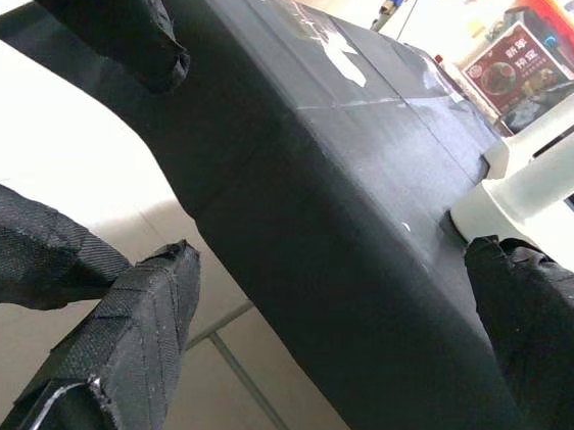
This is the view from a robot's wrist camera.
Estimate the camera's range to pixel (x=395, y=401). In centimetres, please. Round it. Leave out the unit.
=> 26
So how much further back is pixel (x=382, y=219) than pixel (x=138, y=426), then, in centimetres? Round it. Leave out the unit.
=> 18
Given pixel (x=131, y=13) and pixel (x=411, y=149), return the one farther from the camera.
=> pixel (x=411, y=149)
